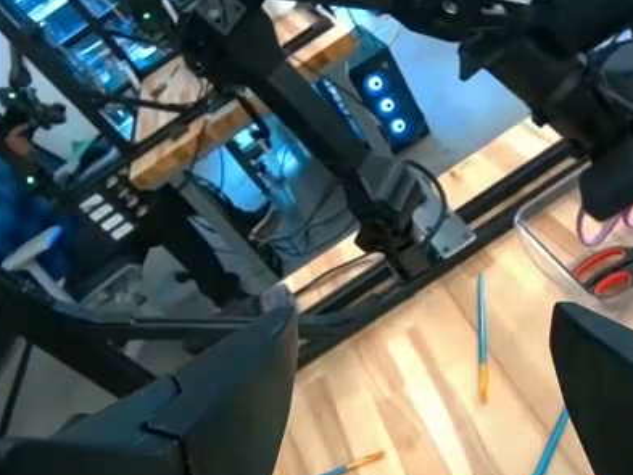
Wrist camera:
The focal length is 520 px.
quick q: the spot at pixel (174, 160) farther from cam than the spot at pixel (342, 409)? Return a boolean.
true
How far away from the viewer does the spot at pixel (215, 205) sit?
Maybe 1.74m.
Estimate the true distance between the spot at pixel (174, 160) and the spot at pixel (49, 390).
I'd say 1.83m.
